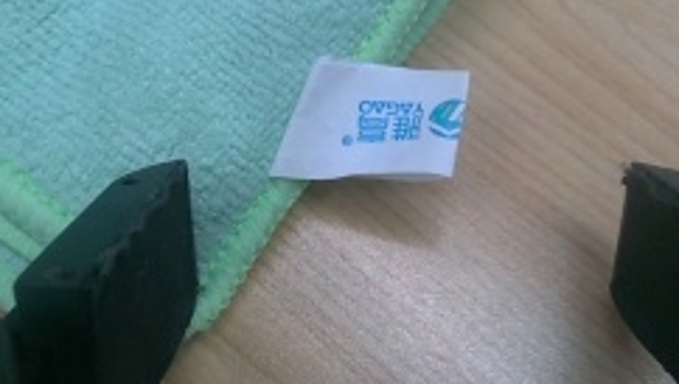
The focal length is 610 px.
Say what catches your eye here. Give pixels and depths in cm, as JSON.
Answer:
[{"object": "white care label", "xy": [371, 119], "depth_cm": 9.4}]

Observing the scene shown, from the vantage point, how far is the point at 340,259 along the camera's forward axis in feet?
0.361

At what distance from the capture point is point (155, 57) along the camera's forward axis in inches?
4.05

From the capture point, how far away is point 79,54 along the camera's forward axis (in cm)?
10.4

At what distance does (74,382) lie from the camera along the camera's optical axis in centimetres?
6.4

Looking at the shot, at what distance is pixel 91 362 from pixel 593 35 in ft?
0.379

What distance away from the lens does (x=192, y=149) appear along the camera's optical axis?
3.85 inches

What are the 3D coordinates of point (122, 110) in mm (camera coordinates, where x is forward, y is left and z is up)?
(101, 36, 13)

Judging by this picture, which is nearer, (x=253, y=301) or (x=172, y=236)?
(x=172, y=236)

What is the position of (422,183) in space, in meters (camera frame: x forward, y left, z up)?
(0.116, -0.016, 0.002)

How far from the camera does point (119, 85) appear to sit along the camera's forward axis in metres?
0.102

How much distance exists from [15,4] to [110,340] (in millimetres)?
75

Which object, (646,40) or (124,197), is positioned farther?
(646,40)

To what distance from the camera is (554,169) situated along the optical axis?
116 mm

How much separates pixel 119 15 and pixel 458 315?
79 mm

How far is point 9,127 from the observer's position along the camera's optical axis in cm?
10.2

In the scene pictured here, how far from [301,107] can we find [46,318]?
0.053 meters
